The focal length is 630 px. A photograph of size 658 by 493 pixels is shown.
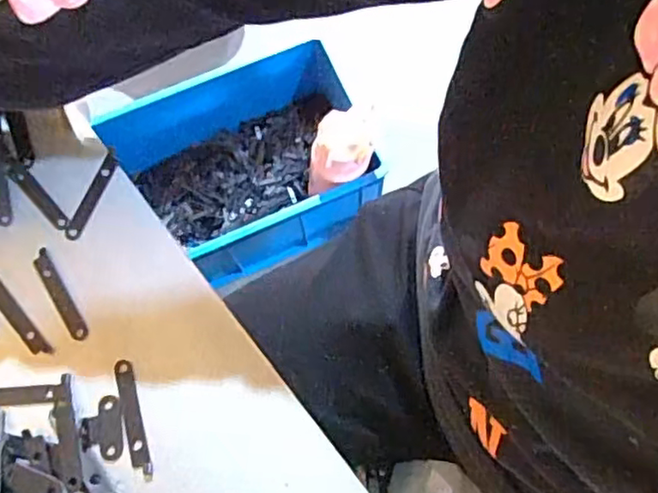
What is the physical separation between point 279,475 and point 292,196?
3.019 ft

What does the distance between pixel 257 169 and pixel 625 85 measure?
1.036 metres

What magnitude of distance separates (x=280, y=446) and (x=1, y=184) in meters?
0.207

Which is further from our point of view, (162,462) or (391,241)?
(391,241)

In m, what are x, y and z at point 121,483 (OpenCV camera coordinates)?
(-0.095, 0.109, 0.291)

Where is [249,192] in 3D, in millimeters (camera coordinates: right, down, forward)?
(-148, -100, 1173)

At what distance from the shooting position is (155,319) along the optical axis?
1.030 feet

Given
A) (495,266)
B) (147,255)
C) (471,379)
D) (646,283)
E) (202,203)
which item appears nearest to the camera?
(646,283)

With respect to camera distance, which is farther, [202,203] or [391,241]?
[202,203]

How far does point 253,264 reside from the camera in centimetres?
115.9

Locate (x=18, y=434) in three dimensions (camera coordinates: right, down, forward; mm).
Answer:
(-146, 88, 298)

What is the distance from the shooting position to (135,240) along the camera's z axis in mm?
325

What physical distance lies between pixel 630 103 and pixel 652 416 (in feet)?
0.422

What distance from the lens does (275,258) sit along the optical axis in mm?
1178

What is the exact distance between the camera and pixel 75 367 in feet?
1.015

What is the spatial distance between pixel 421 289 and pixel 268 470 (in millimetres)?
180

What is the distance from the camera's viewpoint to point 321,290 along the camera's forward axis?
48.9 centimetres

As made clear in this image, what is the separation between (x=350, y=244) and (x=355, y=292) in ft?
0.147

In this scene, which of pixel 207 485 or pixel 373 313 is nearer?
pixel 207 485

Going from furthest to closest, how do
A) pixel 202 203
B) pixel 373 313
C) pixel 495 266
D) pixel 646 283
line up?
pixel 202 203
pixel 373 313
pixel 495 266
pixel 646 283

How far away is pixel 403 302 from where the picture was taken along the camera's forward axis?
482mm

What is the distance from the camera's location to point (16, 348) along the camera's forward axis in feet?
1.031

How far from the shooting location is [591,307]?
0.770ft
